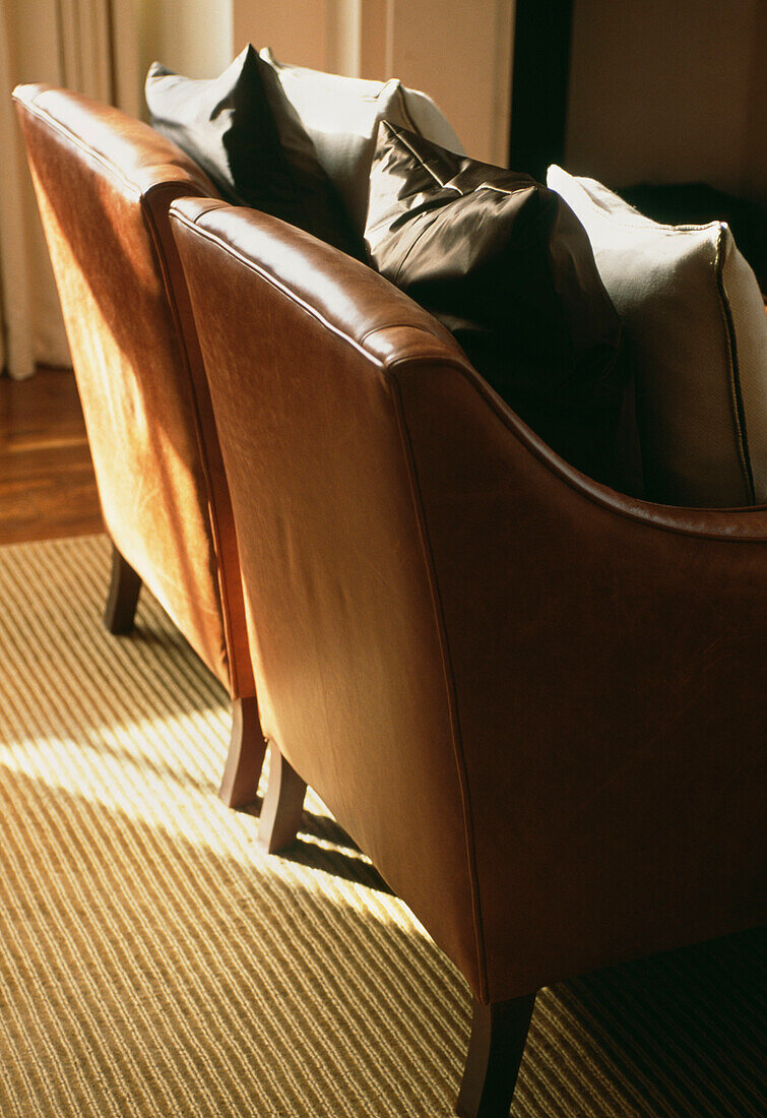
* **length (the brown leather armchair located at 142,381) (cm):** 89.3
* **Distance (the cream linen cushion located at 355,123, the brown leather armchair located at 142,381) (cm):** 41.4
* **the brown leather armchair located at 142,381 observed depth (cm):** 229.4
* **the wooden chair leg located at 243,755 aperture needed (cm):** 4.6
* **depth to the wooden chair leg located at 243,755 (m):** 2.361
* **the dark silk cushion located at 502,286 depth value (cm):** 174.4
